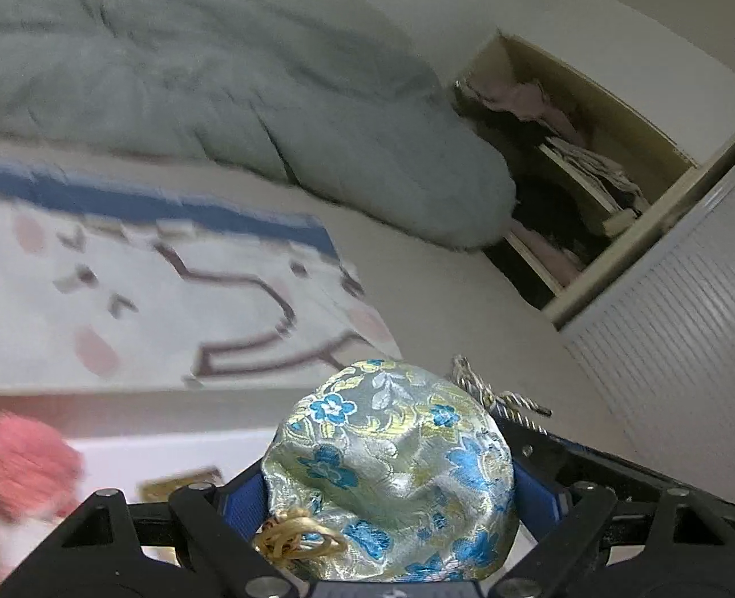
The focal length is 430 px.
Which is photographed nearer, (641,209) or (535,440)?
(535,440)

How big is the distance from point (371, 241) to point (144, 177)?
0.40m

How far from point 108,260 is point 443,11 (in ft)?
4.08

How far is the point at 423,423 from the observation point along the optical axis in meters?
0.12

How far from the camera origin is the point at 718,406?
2.443 feet

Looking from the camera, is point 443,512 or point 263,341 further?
point 263,341

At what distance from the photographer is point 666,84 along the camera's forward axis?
0.84 meters

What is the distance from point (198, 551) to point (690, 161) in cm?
117.6

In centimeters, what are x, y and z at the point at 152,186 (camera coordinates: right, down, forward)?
(-25.8, -14.3, 45.5)

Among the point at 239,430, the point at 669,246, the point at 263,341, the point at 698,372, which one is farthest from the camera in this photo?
the point at 669,246

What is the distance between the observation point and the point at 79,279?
287mm

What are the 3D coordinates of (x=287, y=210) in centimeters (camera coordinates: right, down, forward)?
(-11.9, -13.4, 62.5)

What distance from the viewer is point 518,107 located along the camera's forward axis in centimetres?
115.3

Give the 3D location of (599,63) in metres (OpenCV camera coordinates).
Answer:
(0.651, -0.727, 0.978)

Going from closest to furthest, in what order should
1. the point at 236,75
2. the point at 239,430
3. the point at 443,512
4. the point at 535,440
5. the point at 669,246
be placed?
the point at 443,512
the point at 535,440
the point at 239,430
the point at 236,75
the point at 669,246

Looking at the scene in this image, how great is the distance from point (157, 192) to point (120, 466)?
34.5 centimetres

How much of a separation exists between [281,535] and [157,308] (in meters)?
0.27

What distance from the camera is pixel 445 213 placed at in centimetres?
94.3

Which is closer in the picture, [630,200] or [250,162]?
[250,162]

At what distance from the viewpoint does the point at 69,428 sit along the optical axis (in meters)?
0.19

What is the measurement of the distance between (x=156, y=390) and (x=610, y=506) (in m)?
0.23

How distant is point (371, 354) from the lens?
442mm

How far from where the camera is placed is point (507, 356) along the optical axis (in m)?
0.74
